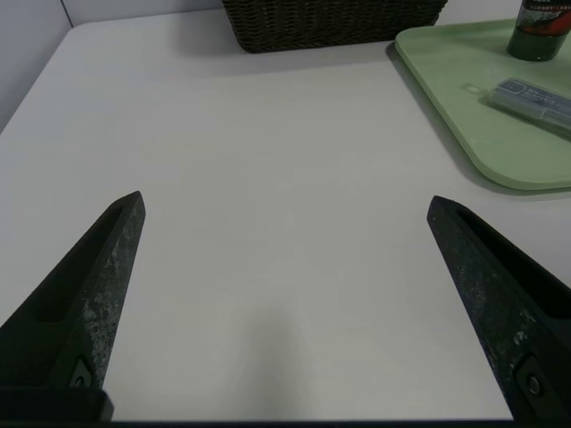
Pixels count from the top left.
**How much further away from here is pixel (303, 386) than pixel (84, 272)?**
0.117 m

**How much further away from here is pixel (563, 174) than pixel (340, 328)?**
0.077 m

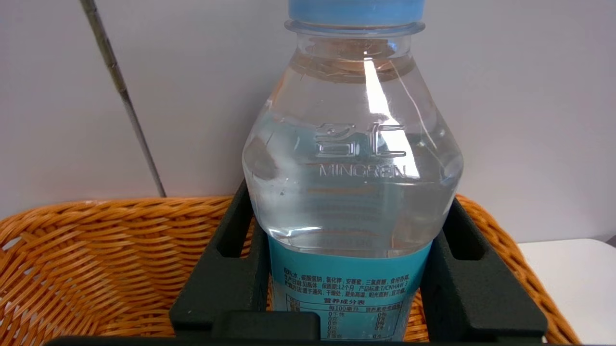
**How much further away from here is pixel (149, 245) than pixel (26, 157)?**
0.035 m

**How much further away from here is pixel (467, 165) than pixel (129, 129)?**
0.055 m

